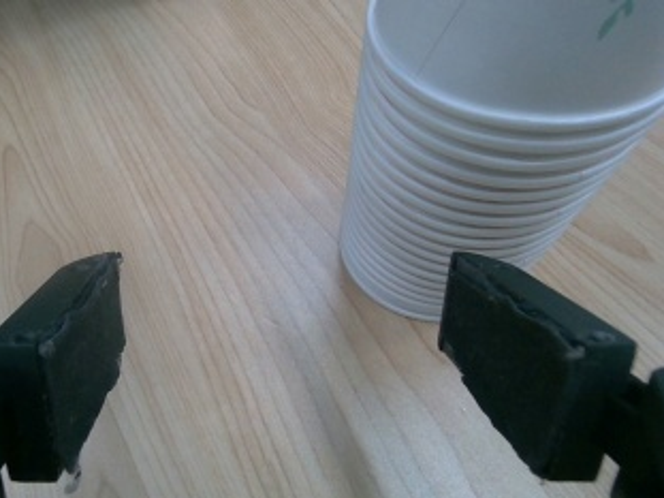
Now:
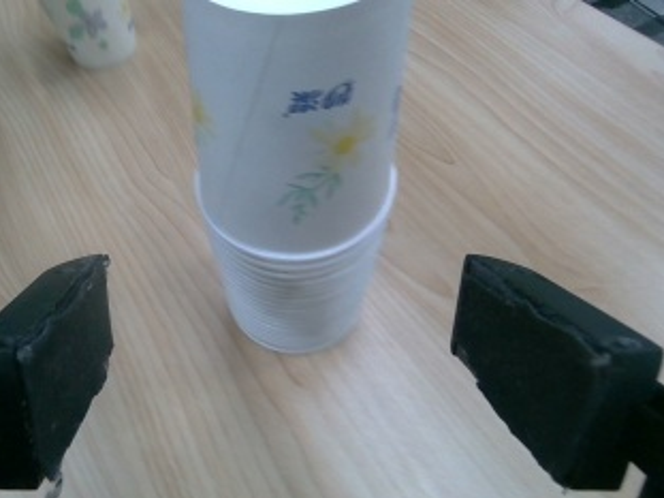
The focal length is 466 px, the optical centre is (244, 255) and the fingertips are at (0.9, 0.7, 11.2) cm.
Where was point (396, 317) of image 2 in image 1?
[572, 282]
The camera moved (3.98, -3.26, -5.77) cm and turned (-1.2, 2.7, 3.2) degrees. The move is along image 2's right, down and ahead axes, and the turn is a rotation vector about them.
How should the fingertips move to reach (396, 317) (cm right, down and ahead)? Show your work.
Match in image 1: (572, 282)
Lens distortion: small
With the camera's turn undone = (572, 282) rotated by (1.2, -2.7, -3.2) degrees = (541, 254)
Parallax in x = 541 - 396 = 145 px
Pixels from centre = 541 - 244 = 297 px
Depth = (focal length * move right - pixels from centre * move ahead) / parallax = (466 * 3.98 - 297 * (-5.77)) / 145 = (1854.68 - (-1713.69)) / 145 = 3568.37 / 145 = 24.6 cm
Right of the camera = (x - centre x) * depth / focal length = (396 - 244) * 24.6 / 466 = 8.0 cm
Down from the camera = (y - centre y) * depth / focal length = (317 - 255) * 24.6 / 466 = 3.3 cm
From the fingertips = (right, down, depth) - fingertips = (8.0, 3.3, 24.6) - (0.9, 0.7, 11.2) = (7.1, 2.6, 13.4) cm
Would the fingertips close on that exact spot? no
